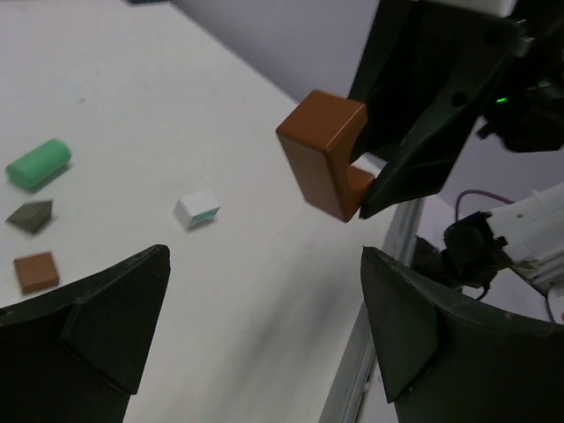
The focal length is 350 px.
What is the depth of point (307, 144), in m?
0.15
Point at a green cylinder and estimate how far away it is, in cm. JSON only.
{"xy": [26, 172], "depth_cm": 34.4}
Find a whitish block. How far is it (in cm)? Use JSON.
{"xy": [196, 207], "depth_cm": 41.8}
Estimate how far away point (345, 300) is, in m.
0.48
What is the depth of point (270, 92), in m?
0.73
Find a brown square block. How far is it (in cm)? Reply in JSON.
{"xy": [36, 270], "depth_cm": 30.8}
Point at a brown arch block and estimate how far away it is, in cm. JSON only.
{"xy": [318, 136], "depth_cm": 14.5}
